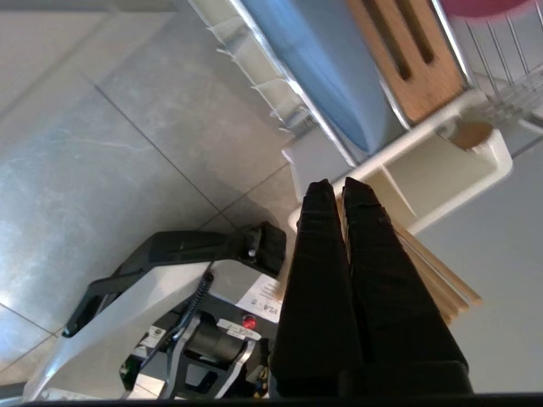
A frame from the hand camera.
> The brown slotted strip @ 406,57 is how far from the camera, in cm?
around 24.0 centimeters
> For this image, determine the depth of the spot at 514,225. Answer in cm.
around 34.7 centimeters
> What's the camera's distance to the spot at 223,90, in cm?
around 74.2 centimeters
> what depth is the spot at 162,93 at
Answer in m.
around 0.751 meters
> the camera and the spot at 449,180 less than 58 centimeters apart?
yep
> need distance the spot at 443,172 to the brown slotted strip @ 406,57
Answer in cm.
around 10.2 centimeters
